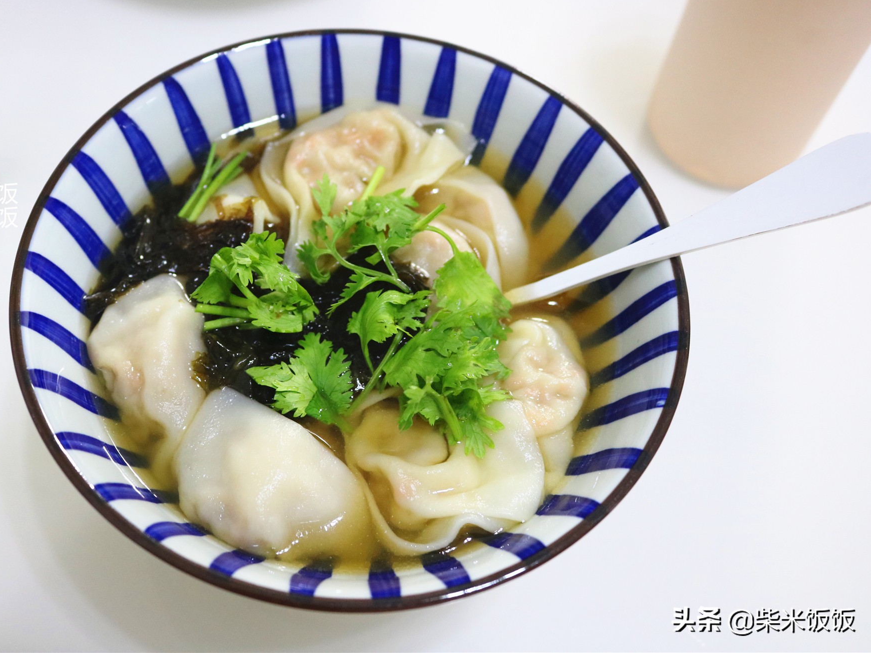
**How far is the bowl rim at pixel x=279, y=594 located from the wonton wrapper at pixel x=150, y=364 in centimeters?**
~8.8 cm

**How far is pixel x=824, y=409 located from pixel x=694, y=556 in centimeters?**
~7.0 cm

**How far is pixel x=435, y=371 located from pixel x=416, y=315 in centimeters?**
~2.1 cm

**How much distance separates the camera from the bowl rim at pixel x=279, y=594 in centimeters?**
~20.2 cm

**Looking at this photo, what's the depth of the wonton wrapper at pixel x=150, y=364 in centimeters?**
~26.3 cm

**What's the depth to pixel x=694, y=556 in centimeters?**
~26.8 cm

